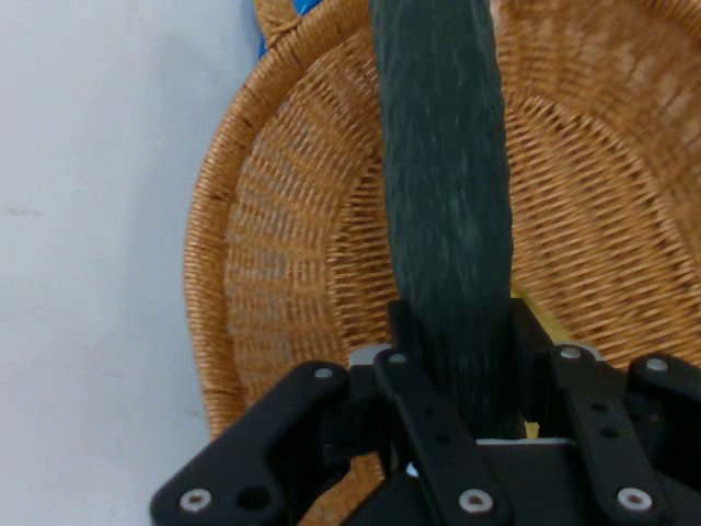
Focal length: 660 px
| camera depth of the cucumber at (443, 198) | 6.9 inches |
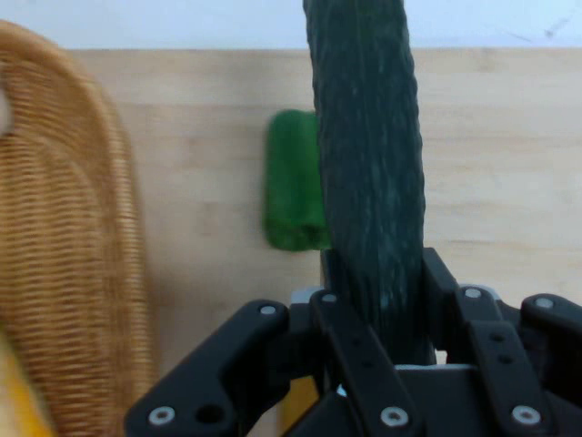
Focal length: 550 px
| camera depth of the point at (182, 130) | 15.1 inches |
